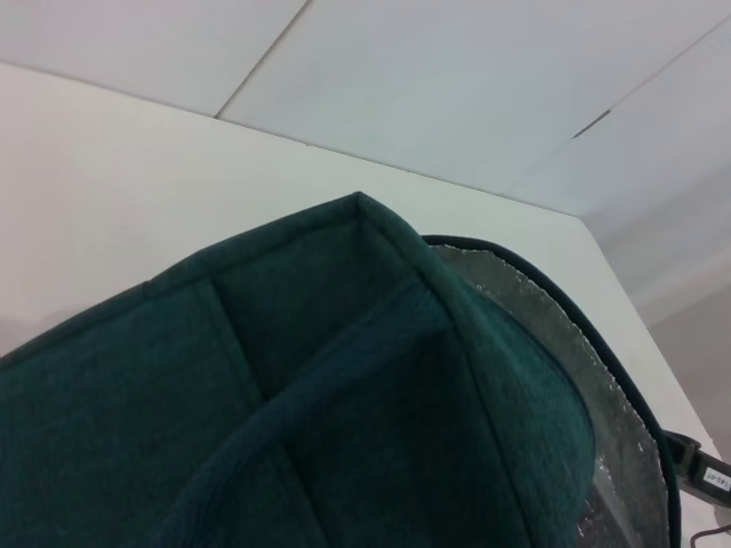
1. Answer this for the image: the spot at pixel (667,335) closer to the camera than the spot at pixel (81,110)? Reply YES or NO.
NO
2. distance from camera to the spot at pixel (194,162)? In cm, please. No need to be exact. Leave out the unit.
47
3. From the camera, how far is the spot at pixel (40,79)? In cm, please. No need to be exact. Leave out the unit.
42
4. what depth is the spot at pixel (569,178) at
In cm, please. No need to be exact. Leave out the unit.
82
